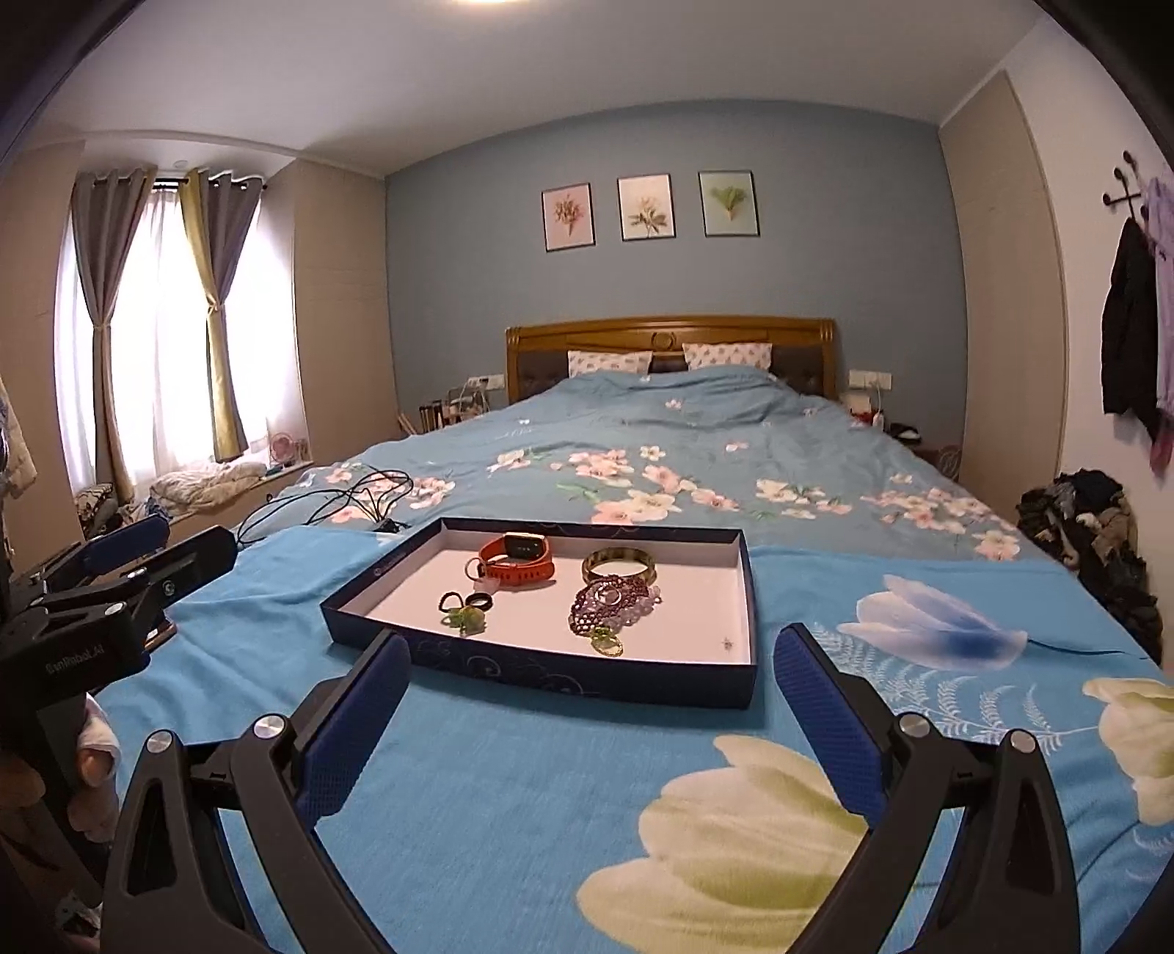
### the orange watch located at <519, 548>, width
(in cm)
6.4 cm.

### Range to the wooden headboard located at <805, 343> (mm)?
1978 mm.

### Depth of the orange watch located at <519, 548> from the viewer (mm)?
414 mm.

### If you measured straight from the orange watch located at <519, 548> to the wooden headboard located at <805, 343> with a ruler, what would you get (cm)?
212.8 cm.

